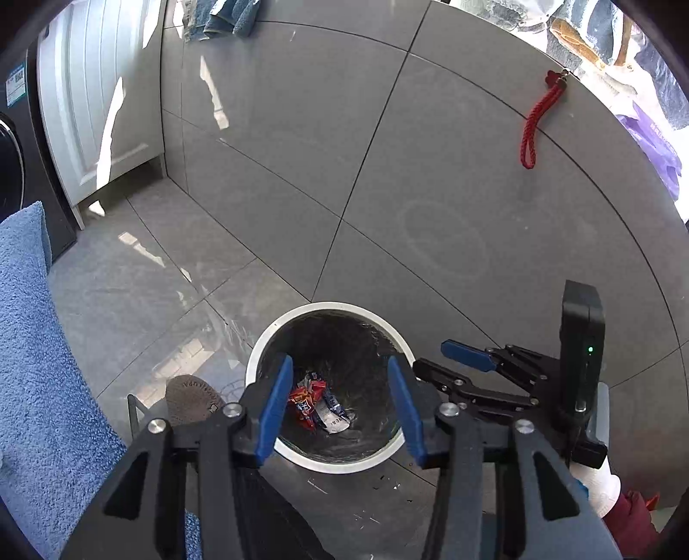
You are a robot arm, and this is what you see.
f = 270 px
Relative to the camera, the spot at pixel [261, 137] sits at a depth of 0.439 metres.
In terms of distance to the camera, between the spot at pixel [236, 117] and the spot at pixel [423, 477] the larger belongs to the spot at pixel [423, 477].
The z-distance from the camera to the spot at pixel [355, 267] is 0.522 metres.
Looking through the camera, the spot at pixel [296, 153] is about 0.421 metres away.
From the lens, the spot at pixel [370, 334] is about 0.425 metres away.
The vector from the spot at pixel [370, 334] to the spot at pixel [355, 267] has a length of 0.153 metres.
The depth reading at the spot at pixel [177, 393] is 0.439 metres.
